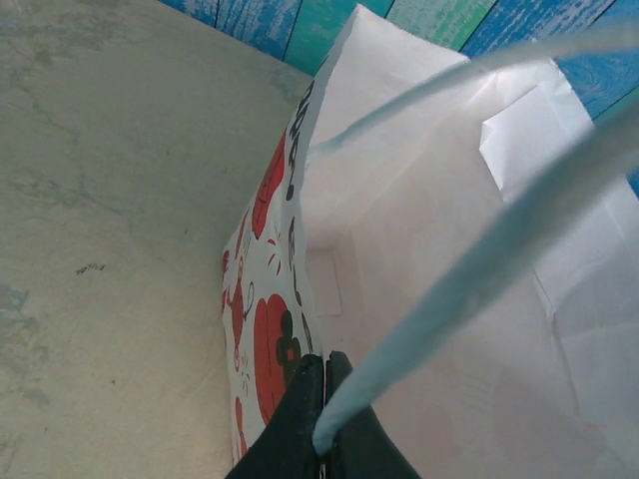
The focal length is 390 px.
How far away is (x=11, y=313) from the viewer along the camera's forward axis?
292mm

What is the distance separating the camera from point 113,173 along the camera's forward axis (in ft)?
1.196

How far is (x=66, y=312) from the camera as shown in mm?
304

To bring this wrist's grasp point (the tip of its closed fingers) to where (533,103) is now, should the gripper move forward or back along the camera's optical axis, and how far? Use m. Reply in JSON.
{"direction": "forward", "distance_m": 0.142}

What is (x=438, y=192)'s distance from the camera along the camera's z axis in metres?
0.277

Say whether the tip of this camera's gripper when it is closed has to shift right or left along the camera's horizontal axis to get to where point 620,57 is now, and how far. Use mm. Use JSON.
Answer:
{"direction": "right", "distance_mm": 320}

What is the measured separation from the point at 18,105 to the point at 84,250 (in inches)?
6.39

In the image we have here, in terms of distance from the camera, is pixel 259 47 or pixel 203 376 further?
pixel 259 47

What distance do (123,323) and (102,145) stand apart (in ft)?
0.579

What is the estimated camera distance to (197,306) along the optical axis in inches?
13.37

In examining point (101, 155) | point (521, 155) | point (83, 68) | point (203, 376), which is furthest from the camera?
point (83, 68)

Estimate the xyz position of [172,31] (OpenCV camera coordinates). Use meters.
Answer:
(-0.178, -0.249, 0.460)

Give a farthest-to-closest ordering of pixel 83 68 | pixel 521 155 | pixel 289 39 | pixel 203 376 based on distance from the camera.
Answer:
pixel 289 39 → pixel 83 68 → pixel 203 376 → pixel 521 155

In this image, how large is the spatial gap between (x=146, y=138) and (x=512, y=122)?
0.333 m

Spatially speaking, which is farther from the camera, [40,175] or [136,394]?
[40,175]

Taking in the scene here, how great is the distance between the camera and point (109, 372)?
0.298 m

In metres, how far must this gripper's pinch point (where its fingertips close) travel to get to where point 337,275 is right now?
0.262

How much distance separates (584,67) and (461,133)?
0.972 feet

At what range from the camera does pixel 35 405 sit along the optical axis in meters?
0.275

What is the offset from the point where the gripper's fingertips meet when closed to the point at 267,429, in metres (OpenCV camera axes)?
(-0.009, -0.003, -0.035)

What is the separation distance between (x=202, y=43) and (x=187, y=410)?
40.7 centimetres

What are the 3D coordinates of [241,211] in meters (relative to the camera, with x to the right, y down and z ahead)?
(-0.080, -0.029, 0.392)

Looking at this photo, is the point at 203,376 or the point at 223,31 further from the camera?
the point at 223,31

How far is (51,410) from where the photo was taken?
0.276m

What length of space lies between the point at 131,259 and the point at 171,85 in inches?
8.21

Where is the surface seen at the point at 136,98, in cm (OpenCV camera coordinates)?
(-19.4, -14.9, 40.6)

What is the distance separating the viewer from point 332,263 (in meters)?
0.361
